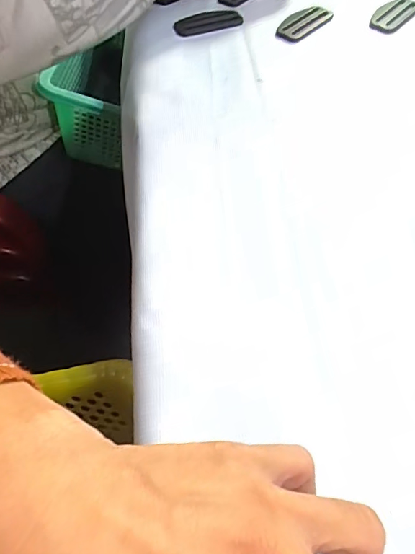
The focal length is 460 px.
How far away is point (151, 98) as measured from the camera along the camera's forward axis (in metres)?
0.35

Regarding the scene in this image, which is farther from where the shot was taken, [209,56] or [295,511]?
[209,56]

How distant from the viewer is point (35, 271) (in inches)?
22.34

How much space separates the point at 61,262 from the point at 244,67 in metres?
0.32

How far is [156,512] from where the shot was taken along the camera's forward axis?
12.8cm

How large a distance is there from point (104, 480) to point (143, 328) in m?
0.11

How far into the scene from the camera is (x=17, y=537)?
119 millimetres

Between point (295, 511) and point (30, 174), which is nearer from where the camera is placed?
point (295, 511)

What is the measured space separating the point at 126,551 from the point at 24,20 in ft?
1.13

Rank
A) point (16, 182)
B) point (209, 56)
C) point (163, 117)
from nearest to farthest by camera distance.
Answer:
point (163, 117), point (209, 56), point (16, 182)

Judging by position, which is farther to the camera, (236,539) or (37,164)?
(37,164)

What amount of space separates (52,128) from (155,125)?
28.3 centimetres

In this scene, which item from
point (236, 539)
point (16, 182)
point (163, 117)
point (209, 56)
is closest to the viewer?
point (236, 539)

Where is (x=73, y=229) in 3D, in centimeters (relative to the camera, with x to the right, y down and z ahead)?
(-15.4, -5.4, 52.8)

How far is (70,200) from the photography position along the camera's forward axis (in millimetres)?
525

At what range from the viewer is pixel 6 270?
21.99 inches

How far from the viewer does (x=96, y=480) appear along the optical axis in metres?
0.13

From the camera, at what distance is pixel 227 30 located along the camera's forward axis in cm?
41.9

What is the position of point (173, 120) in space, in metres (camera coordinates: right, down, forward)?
(-0.025, -0.114, 0.333)

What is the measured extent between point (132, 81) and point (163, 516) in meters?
0.35

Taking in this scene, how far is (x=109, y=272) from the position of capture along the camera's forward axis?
59.2cm

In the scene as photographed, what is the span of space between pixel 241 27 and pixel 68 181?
0.25 m

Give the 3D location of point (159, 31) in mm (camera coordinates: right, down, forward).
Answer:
(-43, -223, 417)
